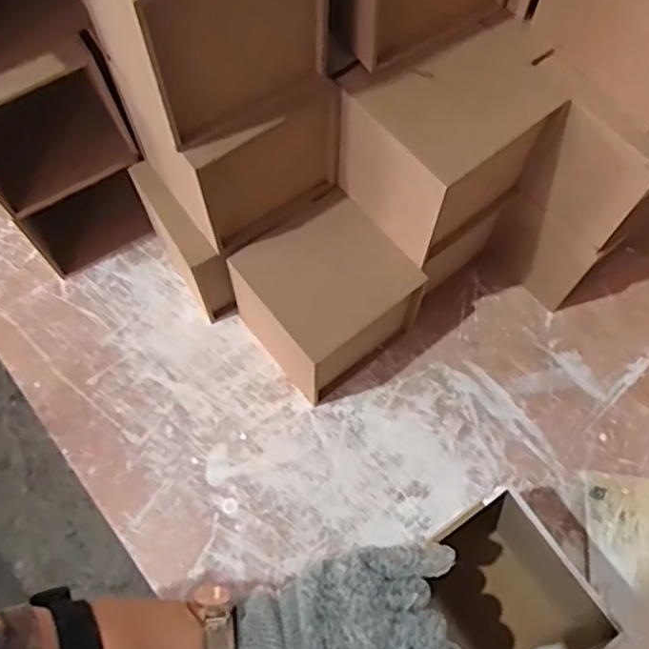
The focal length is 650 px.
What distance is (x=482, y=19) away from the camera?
0.434 meters

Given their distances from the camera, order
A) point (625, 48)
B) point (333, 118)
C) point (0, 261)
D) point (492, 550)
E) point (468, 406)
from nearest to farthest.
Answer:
point (625, 48) < point (333, 118) < point (492, 550) < point (468, 406) < point (0, 261)

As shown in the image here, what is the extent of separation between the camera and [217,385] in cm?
57.1

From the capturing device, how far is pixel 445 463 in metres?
0.544

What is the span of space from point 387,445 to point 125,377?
0.236 meters

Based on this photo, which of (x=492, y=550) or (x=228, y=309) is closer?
(x=492, y=550)

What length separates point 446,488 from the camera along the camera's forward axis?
536 millimetres

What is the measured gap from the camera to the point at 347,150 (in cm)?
46.3

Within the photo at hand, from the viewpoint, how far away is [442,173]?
390mm

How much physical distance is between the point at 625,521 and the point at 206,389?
360 mm

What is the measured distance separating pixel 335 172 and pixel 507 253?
0.185 m

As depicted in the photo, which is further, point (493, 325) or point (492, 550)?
point (493, 325)

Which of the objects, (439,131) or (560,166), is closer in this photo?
(439,131)

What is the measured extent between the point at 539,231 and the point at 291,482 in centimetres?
29.1

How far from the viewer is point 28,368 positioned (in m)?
0.580

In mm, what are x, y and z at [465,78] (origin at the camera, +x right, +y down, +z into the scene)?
(93, -162, 417)

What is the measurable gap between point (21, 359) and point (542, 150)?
0.473 meters

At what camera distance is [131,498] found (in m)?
0.537

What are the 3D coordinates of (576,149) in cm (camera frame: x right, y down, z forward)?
(17.3, -12.1, 44.0)

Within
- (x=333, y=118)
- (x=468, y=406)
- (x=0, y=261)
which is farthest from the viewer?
(x=0, y=261)

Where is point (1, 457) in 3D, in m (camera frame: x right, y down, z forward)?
(-0.631, 0.259, 1.285)

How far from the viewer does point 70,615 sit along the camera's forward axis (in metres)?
0.366

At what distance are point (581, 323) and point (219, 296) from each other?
0.327 metres
